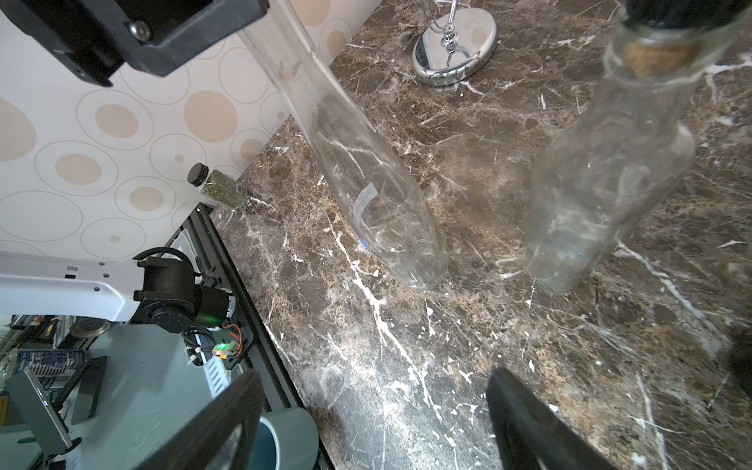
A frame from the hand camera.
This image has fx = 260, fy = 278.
Question: Which way is the bottle at (615,162) from the hand, and how far along each of the hand's axes?
Answer: 10.7 centimeters right, 6.2 centimeters up and 5.7 centimeters forward, relative to the hand.

